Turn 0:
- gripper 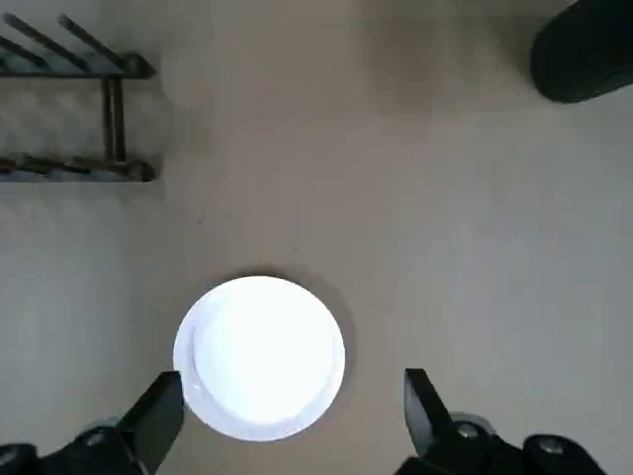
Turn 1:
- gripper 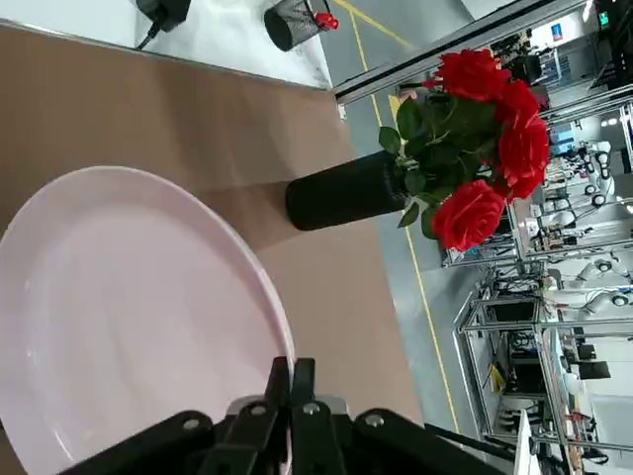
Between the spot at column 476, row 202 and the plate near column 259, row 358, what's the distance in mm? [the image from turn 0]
approx. 299 mm
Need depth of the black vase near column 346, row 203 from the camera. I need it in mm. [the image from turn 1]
approx. 592 mm
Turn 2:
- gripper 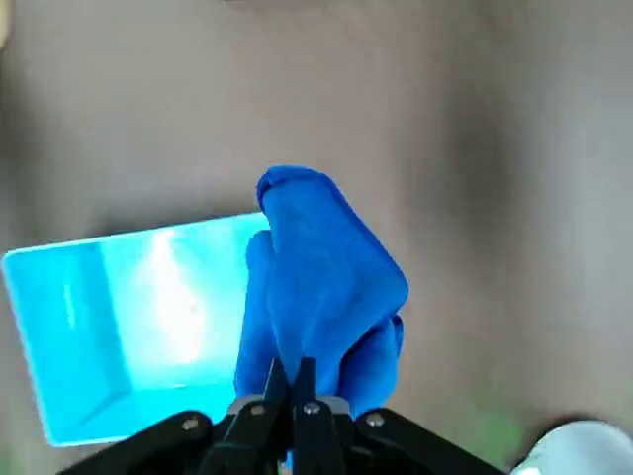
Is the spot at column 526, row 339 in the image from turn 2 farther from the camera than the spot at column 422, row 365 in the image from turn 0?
yes
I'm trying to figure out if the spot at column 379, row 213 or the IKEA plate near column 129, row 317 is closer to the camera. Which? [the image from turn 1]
the IKEA plate near column 129, row 317
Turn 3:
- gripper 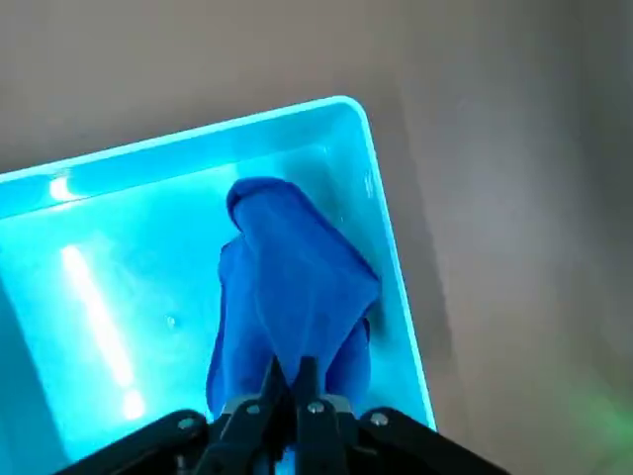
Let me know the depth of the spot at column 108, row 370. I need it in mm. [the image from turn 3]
approx. 300 mm
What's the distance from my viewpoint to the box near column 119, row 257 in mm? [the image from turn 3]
approx. 294 mm
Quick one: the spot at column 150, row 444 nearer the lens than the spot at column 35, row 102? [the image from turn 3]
yes
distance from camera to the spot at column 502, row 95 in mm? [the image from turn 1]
approx. 468 mm
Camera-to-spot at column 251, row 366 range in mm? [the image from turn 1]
approx. 171 mm
